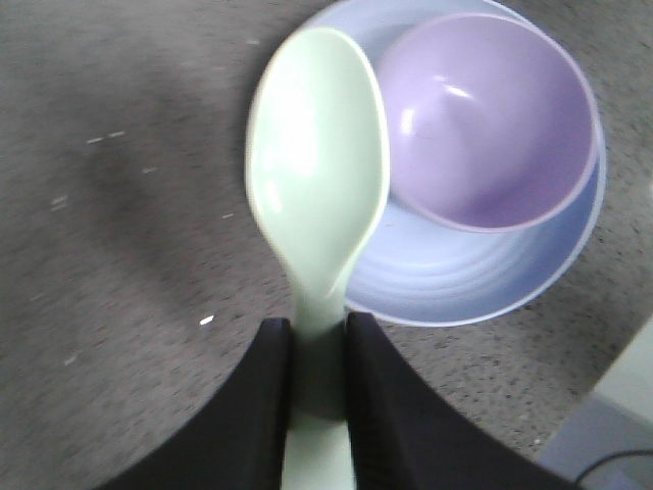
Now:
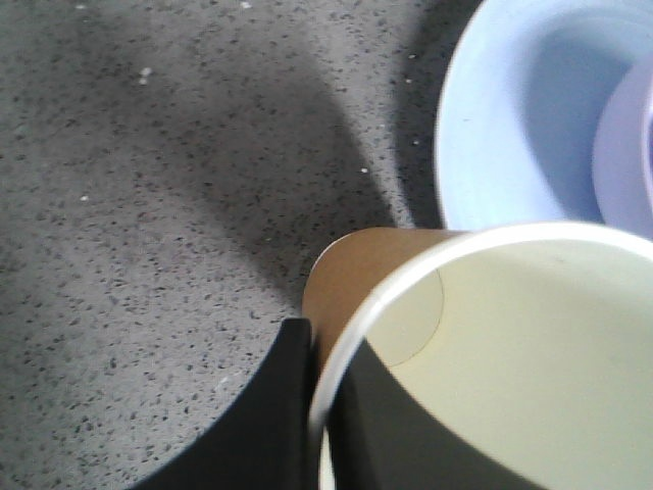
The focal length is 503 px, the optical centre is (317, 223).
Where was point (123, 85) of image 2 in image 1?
[43, 208]
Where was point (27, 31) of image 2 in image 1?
out of view
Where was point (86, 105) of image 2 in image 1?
[22, 229]
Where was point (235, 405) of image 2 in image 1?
on the gripper
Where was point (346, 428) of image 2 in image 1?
on the gripper
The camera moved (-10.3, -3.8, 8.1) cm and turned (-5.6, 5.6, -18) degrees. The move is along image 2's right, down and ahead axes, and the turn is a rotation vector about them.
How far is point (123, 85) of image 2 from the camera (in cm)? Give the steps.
In image 1: (43, 208)
Lens distortion: small
Corrected for the turn = (43, 208) rotated by (5.6, -5.6, 18) degrees = (-1, 58)
Shift in x = -1 - 123 = -124 px
Pixels from centre = -1 - 317 = -318 px
Depth = (focal length * move right - pixels from centre * move ahead) / shift = (503 * (-10.3) - (-318) * 8.1) / (-124) = (-5180.9 - (-2575.8)) / (-124) = -2605.1 / (-124) = 21.0 cm
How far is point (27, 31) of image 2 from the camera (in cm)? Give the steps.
In image 1: out of view, so can't triangulate
Depth by eye: about 20.7 cm
